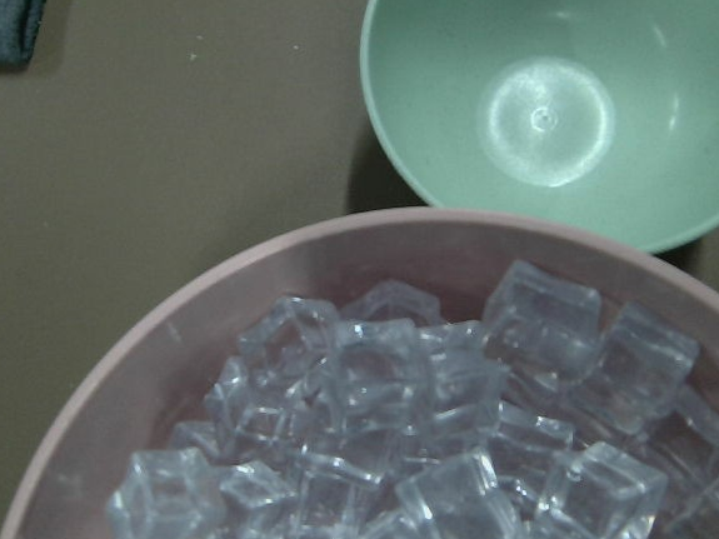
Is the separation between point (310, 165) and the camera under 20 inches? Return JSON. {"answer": true}
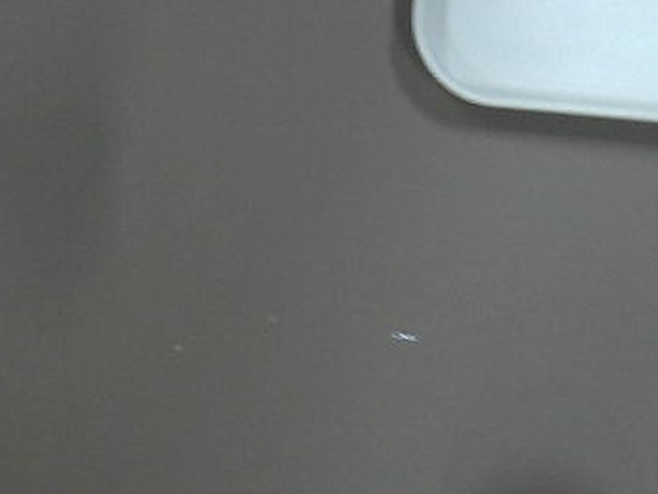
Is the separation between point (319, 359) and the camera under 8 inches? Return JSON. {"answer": false}
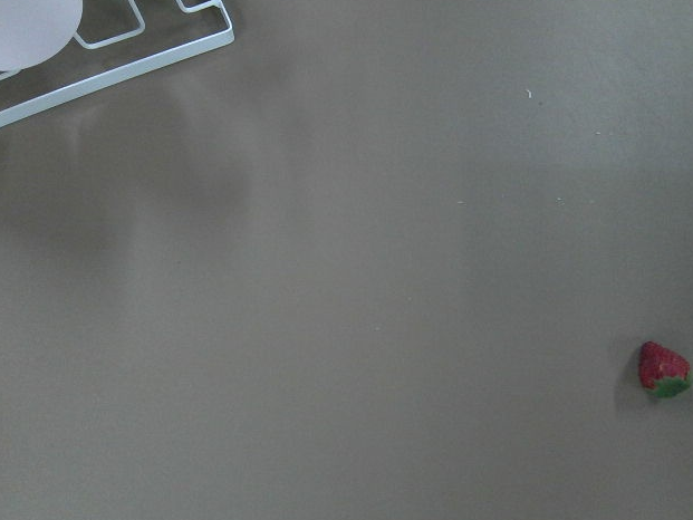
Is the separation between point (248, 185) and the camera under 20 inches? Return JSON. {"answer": true}
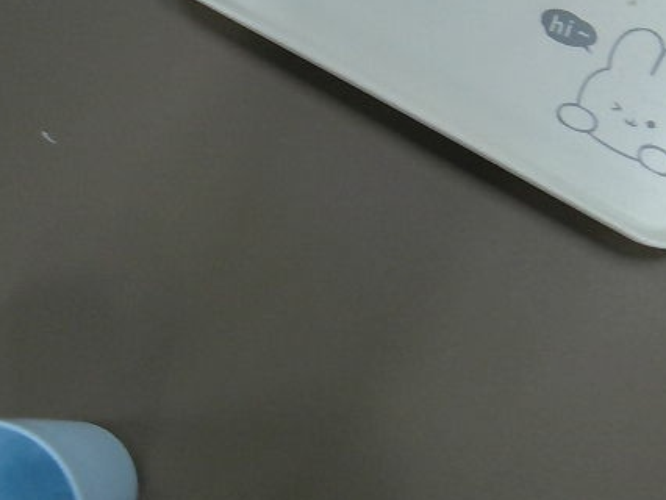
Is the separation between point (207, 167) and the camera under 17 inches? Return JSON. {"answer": true}
